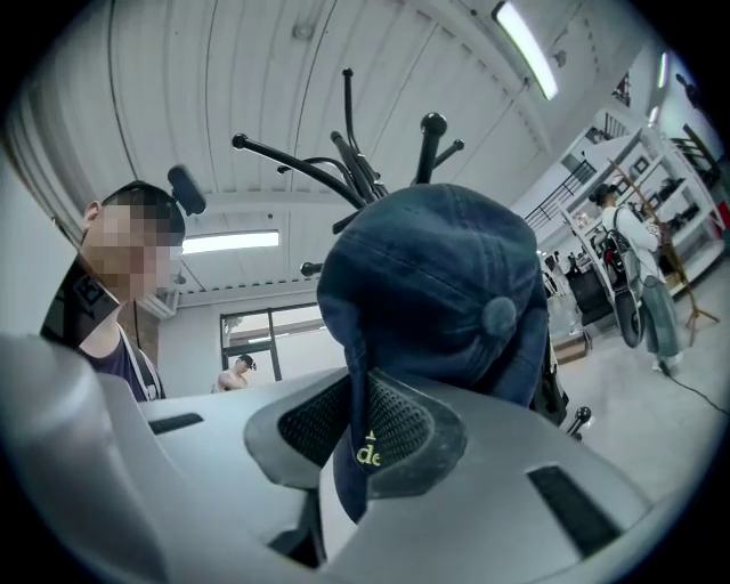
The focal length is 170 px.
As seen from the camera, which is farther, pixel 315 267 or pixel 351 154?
pixel 351 154

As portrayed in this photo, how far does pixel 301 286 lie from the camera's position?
3182 millimetres

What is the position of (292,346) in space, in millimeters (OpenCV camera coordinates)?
(-1286, 1063, 2956)

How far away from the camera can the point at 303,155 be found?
1268 mm

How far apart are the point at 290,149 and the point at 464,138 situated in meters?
1.82

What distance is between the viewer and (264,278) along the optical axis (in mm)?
2749

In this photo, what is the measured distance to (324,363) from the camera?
118.97 inches

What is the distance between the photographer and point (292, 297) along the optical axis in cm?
327.9

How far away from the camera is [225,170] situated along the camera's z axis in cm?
108.8

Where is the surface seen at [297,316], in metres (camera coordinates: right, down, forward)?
(-1.285, 0.555, 3.243)

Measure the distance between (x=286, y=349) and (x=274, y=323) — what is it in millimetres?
549

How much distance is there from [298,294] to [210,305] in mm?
1693

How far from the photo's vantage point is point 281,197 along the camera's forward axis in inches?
57.20

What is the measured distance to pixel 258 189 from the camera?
139.2cm

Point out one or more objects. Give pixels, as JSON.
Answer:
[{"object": "cap", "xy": [439, 284]}]

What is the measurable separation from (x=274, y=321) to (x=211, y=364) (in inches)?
53.21

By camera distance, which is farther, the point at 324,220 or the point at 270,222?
the point at 324,220

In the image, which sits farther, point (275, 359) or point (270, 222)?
point (275, 359)
